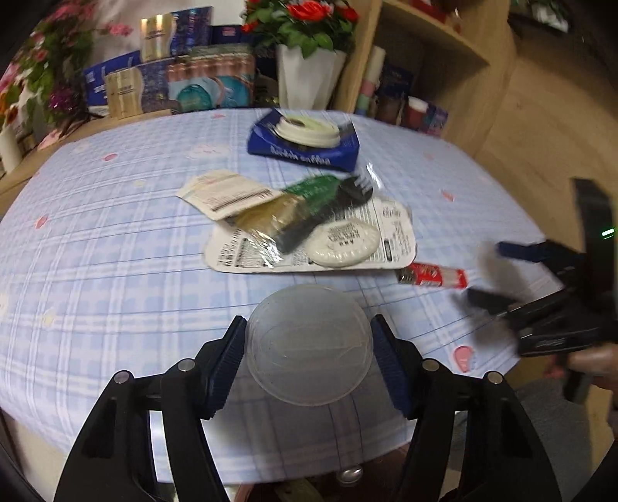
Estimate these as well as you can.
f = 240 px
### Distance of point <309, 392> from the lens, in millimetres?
107

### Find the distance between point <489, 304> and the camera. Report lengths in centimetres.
14.0

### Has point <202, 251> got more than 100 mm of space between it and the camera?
Yes.

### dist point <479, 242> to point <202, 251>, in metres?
0.338

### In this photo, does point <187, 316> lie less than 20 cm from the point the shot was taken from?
Yes.

